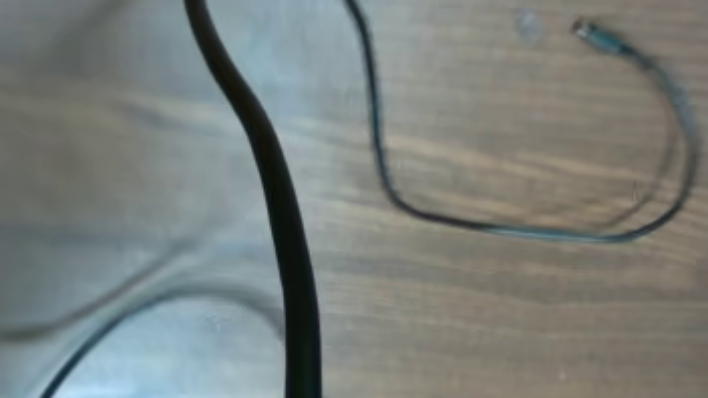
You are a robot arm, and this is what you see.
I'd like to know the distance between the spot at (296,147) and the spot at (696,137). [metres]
approximately 0.260 m
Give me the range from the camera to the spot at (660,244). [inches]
approximately 17.5 in
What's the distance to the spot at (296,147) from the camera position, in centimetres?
approximately 35.7 cm
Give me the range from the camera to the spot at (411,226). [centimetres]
approximately 38.8 cm
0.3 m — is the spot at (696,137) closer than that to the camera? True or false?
false
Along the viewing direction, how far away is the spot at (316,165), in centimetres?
approximately 36.2 cm
